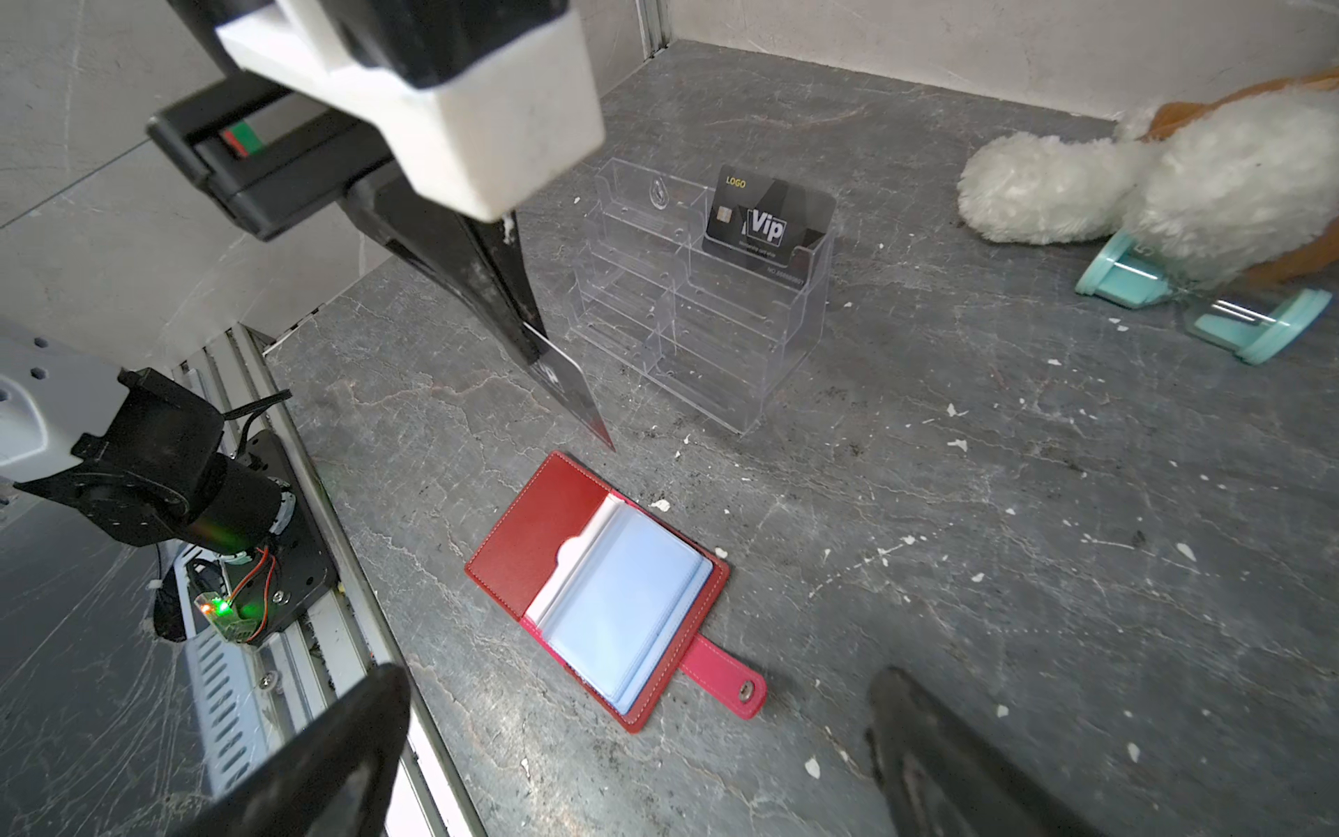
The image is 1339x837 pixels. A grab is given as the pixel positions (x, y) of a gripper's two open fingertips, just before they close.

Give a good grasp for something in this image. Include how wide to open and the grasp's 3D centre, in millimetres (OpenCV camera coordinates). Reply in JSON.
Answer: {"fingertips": [[711, 723], [749, 644]], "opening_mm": 43, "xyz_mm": [50, 137, 260]}

